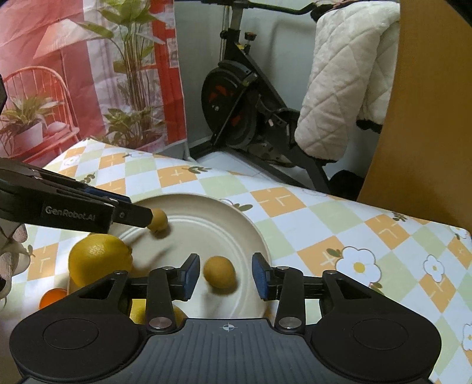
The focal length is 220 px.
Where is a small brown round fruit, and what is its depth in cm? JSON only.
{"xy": [218, 270], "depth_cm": 17.8}
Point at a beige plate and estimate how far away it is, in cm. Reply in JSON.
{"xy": [207, 227], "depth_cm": 23.7}
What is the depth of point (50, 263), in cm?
21.0
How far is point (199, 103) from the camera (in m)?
1.323
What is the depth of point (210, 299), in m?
0.180
